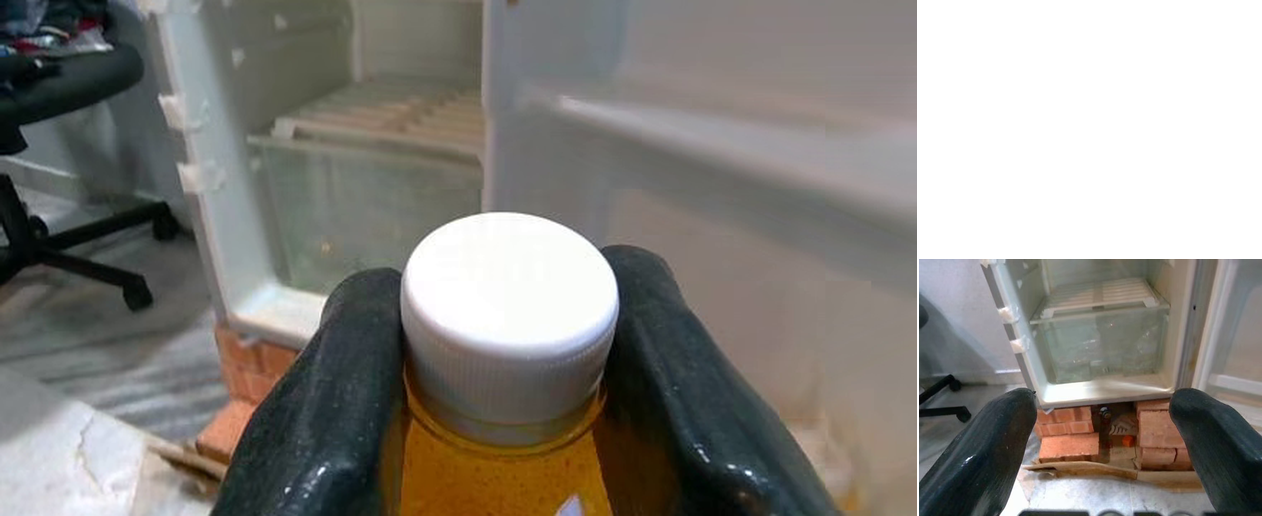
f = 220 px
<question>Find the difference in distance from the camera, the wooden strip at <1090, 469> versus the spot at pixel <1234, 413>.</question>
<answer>About 0.627 m</answer>
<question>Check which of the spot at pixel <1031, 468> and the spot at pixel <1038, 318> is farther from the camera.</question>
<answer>The spot at pixel <1031, 468></answer>
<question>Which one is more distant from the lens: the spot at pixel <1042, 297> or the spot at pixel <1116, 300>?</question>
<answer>The spot at pixel <1042, 297></answer>
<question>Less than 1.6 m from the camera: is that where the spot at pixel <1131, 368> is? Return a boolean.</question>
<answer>True</answer>
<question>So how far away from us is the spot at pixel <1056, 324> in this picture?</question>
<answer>About 0.591 m</answer>
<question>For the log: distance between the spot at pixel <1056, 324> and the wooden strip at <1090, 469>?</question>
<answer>About 0.456 m</answer>
